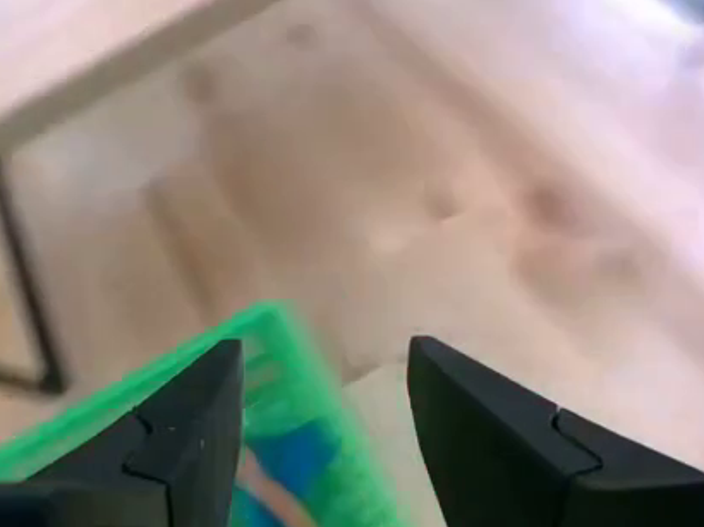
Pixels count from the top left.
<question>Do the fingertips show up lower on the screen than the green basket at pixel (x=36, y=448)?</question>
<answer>No.</answer>
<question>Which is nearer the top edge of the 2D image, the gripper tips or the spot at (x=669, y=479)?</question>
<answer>The gripper tips are nearer the top of the 2D image than the spot at (x=669, y=479).</answer>
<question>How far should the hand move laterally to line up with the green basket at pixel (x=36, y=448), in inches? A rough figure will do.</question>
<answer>To line the gripper up with the green basket at pixel (x=36, y=448), it needs to move 4 in to the left.</answer>
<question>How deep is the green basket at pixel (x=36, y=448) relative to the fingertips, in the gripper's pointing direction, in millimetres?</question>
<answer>The forward distance from the fingertips along the gripper's axis to the green basket at pixel (x=36, y=448) is 73 mm.</answer>
